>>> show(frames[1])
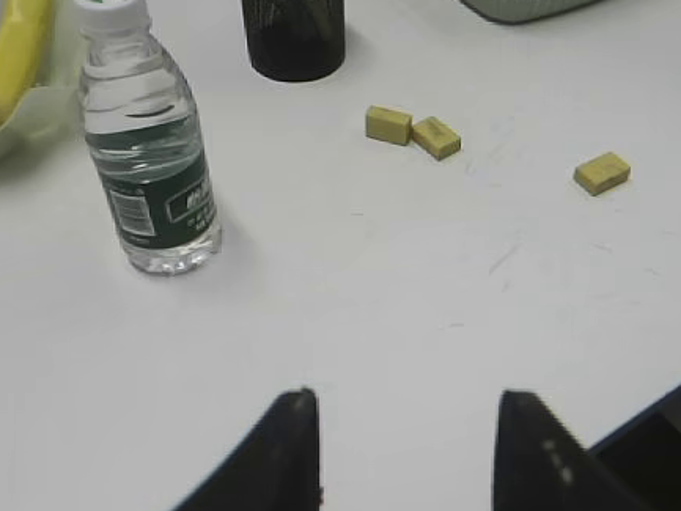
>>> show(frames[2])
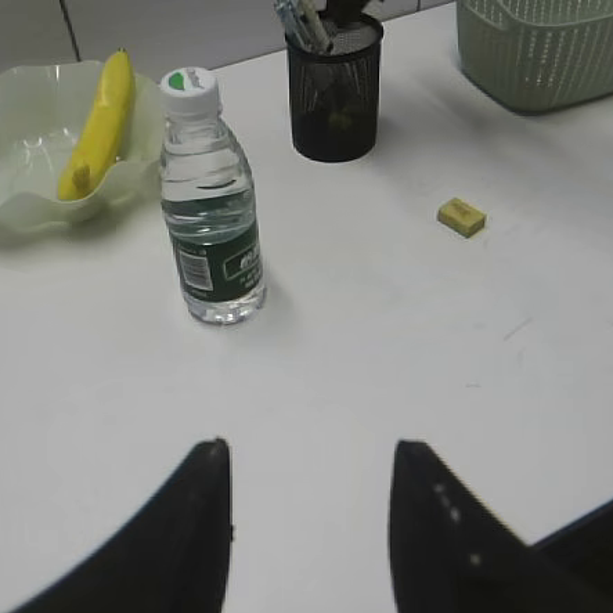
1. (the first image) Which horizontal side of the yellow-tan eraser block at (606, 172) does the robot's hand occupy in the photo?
left
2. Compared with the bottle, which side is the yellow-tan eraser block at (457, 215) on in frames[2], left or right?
right
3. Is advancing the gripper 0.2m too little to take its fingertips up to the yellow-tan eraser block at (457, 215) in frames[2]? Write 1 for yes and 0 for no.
1
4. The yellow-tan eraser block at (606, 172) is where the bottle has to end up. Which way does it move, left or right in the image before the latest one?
right
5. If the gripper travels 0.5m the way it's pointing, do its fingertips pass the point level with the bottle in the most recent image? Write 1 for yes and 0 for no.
1
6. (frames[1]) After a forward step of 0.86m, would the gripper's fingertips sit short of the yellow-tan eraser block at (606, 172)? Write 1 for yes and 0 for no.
0
